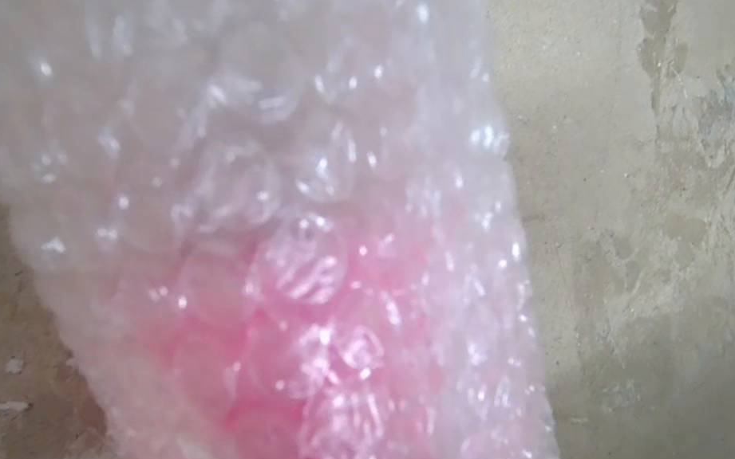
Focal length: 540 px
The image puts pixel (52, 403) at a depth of 130 mm.
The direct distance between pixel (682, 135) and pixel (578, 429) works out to 166 mm.
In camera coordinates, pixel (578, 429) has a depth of 236 mm.
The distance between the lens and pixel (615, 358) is 254 mm.
